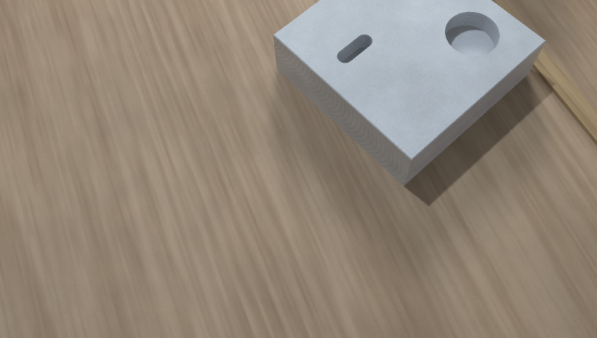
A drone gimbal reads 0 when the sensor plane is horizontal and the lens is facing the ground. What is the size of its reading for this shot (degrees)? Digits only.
25
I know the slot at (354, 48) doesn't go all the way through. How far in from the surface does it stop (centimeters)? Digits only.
1.3
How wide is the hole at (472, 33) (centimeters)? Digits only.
3.1
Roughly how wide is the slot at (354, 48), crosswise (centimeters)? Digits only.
0.9
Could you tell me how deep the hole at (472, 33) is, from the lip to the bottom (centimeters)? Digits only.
1.3
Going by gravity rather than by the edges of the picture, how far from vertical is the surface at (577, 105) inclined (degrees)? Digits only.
90
